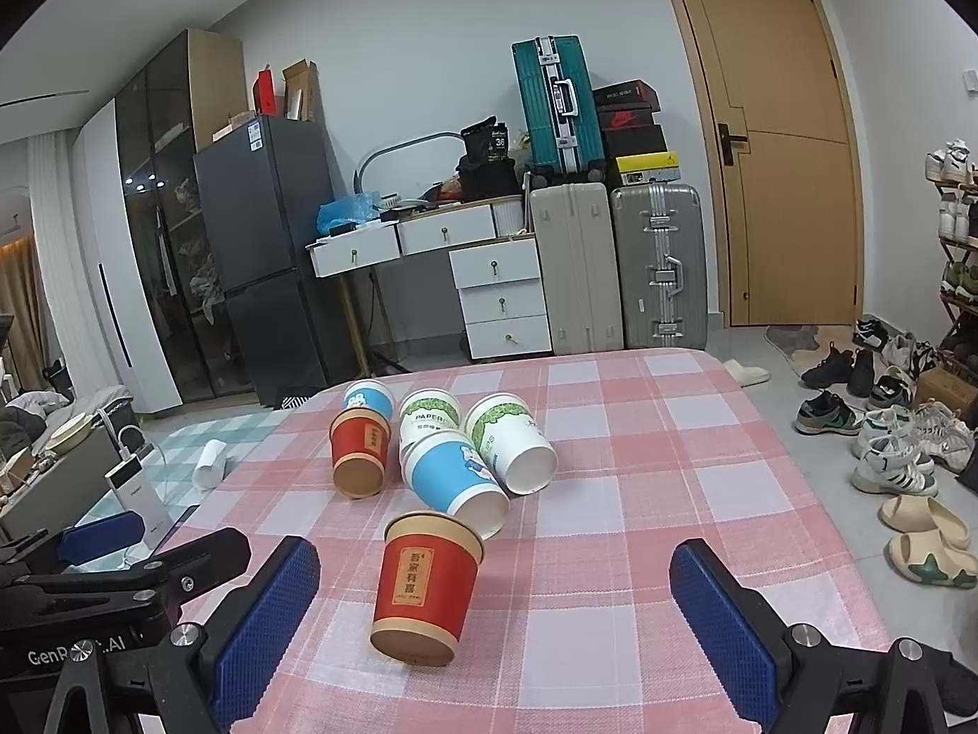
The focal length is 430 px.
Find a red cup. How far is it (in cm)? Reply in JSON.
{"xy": [433, 556], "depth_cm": 25.2}
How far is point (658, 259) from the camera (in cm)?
145.7
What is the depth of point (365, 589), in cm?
31.6
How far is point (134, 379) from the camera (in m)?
2.270
